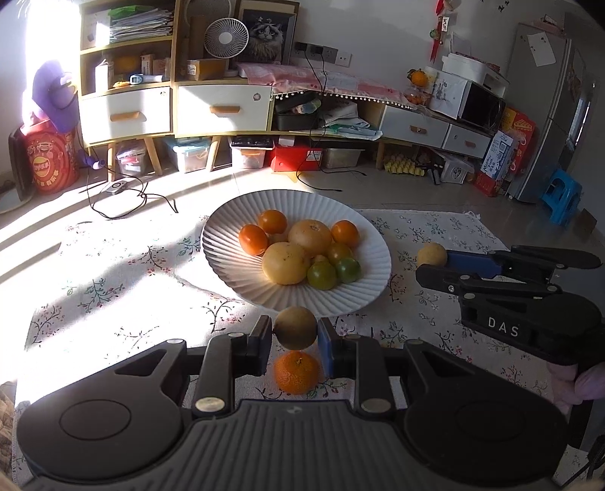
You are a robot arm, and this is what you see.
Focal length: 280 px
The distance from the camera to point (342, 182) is 123.6 cm.
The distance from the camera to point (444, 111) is 127.8 cm.
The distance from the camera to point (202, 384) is 6.9 cm.
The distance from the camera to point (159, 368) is 7.2 cm.
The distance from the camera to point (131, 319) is 23.2 cm.
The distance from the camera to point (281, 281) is 27.9 cm.
